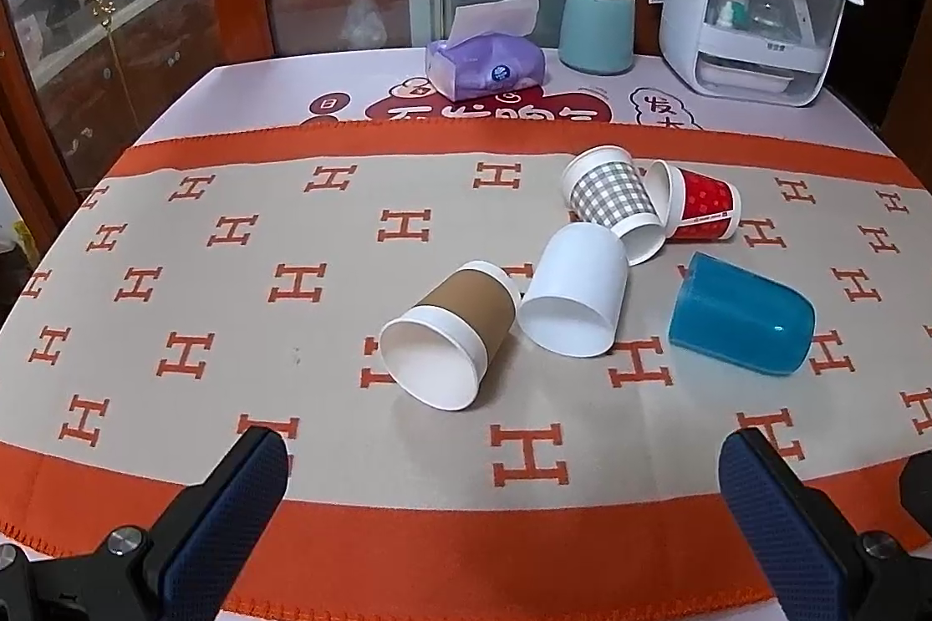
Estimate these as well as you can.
If the arm carries something sideways from the purple tissue pack to the blue plastic cup at <743, 314>, which direction does it move across the picture, left or right? right
After mirroring the image top-to-bottom, which would appear higher, the purple tissue pack or the grey checked cup at <613, 201>? the grey checked cup
If this image loads line by line from the top down, which of the purple tissue pack or the brown sleeved paper cup at <455, 328> appears on screen first? the purple tissue pack
After a vertical flip (top swapped with bottom), which half of the image would the grey checked cup at <613, 201> be in, left or right? right
Suppose two copies of the red cup at <701, 214> slid sideways at the same speed in opposite directions. Which way, right or left, is the one that exits the photo last going? left
After turning the image 90 degrees counterclockwise, is the blue plastic cup at <743, 314> above or below the purple tissue pack? above
